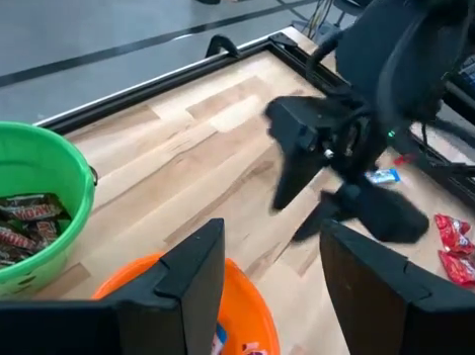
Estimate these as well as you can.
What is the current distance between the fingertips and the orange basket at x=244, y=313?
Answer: 23.5 cm
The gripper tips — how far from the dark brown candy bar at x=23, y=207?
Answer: 37.4 cm
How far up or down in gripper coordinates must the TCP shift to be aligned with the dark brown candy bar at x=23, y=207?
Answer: down 10.7 cm
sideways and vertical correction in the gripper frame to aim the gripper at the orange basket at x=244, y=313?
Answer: left 1.0 cm, down 17.6 cm
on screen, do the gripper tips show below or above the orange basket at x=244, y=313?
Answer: above
